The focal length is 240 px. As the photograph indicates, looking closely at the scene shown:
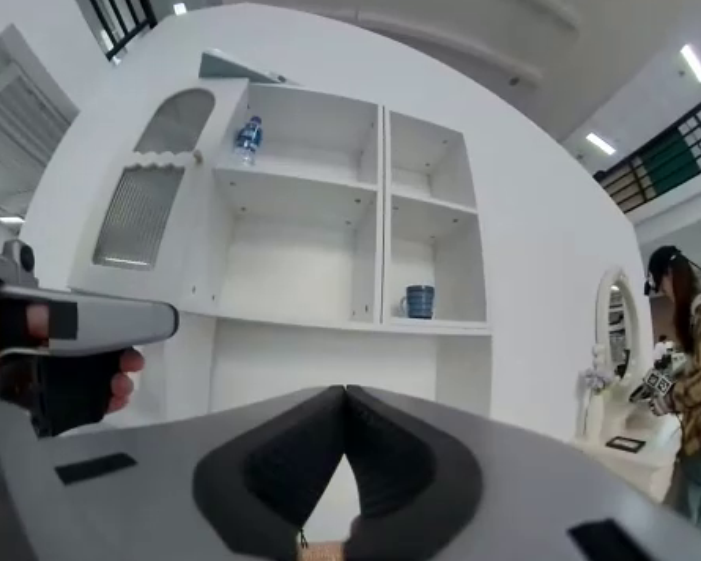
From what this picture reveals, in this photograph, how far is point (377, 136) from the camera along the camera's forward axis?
0.589 m

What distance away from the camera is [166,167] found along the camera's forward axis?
432mm

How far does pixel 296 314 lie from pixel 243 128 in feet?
1.797

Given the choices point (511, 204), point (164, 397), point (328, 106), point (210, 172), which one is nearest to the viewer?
point (164, 397)

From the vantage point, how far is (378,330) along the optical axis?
0.467 m

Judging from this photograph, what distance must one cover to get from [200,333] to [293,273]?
0.999 ft

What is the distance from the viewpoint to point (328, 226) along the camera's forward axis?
2.393 feet

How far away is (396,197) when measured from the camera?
0.555m

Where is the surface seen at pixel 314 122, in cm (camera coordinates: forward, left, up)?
(67.6, 11.7, 51.0)

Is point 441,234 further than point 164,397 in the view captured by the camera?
Yes

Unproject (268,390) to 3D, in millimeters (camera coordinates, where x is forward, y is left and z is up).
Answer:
(629, 233, -314)

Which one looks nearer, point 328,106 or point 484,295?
point 484,295

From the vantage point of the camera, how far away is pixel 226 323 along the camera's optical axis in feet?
2.120

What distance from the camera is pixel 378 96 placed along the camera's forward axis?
0.909 meters

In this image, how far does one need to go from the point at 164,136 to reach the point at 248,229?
353 millimetres

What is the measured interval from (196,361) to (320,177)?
20.38 inches

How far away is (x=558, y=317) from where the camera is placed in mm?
820

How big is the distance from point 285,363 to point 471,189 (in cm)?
72.8

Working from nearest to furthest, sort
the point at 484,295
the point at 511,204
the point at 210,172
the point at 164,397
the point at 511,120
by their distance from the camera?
the point at 164,397, the point at 210,172, the point at 484,295, the point at 511,204, the point at 511,120

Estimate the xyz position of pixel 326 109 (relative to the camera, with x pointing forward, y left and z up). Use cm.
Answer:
(62.9, 7.2, 52.2)

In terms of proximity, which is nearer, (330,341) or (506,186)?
(330,341)

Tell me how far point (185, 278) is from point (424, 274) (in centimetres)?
67.7

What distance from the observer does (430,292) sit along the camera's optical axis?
599 millimetres
